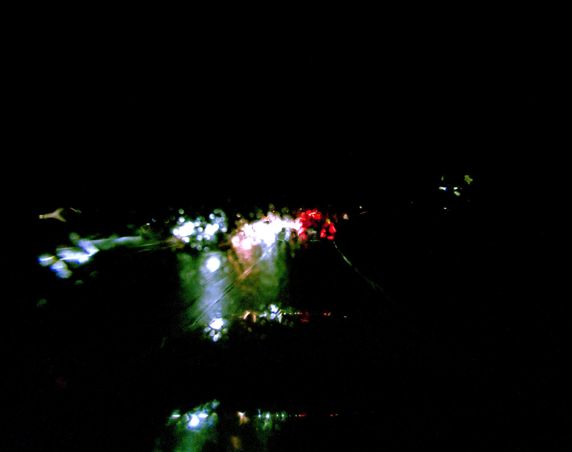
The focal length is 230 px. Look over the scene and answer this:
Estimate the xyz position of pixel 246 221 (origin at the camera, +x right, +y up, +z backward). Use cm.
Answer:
(-431, 43, -2526)

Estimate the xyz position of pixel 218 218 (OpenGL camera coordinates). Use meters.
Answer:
(-4.71, 0.51, -16.46)

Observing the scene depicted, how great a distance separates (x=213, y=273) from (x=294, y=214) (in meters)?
7.63

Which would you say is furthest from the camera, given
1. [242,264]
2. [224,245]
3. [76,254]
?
[224,245]

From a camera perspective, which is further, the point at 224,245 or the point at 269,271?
the point at 224,245

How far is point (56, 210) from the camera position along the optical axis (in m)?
52.9

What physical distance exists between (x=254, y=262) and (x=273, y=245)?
20.7ft

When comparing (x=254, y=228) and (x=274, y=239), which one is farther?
(x=254, y=228)

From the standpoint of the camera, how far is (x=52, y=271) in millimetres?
5338

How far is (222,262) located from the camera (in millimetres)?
9126

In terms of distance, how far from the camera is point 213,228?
14738mm

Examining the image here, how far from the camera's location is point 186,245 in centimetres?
1418

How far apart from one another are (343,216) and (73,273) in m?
39.2

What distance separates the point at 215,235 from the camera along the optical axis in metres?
14.6

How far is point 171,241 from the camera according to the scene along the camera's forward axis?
49.1 feet

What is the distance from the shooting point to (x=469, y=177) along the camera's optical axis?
10.7 m

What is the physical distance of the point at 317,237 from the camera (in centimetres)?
1377

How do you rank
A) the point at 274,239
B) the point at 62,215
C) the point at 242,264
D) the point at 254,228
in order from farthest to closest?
the point at 62,215 > the point at 254,228 > the point at 274,239 > the point at 242,264

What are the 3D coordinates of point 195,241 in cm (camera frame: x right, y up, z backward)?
(-548, -91, -1440)

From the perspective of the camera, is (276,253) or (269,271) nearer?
(269,271)

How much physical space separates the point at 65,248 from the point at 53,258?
36 cm

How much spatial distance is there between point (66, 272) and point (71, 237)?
0.83 metres

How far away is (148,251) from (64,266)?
23.5 ft
